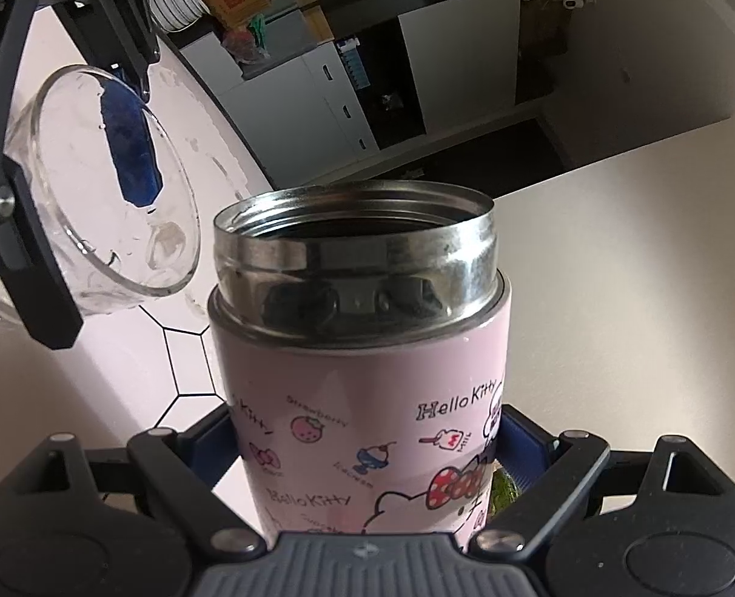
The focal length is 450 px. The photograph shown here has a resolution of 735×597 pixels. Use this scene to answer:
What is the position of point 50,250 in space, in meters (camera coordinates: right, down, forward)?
(-0.083, -0.013, 0.096)

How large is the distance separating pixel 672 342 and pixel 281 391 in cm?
147.2

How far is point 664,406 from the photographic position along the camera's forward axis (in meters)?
1.144

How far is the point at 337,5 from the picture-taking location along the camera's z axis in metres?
1.911

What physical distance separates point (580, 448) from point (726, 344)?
1.546 metres

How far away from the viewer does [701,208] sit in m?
1.222

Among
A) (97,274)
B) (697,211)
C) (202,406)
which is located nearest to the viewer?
(97,274)

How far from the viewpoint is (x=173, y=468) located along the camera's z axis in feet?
0.241

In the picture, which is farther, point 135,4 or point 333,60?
point 333,60

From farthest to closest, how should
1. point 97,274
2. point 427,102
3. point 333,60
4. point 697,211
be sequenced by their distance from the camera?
point 427,102
point 333,60
point 697,211
point 97,274

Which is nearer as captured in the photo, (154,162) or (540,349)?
(154,162)

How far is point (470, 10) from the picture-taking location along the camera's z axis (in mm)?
1883

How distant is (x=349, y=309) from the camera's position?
0.255 ft

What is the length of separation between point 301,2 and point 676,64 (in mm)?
1804

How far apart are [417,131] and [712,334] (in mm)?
2236

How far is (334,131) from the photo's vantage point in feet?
8.271

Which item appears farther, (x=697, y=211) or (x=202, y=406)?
(x=697, y=211)

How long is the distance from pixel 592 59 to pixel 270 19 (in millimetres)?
1745

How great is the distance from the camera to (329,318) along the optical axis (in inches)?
3.09

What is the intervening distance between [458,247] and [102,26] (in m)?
0.157

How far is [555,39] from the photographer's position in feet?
7.128

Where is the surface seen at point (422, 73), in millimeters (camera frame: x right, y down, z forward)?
(313, -1264, 2286)

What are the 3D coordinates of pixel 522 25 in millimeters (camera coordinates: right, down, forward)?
(854, -1500, 2031)
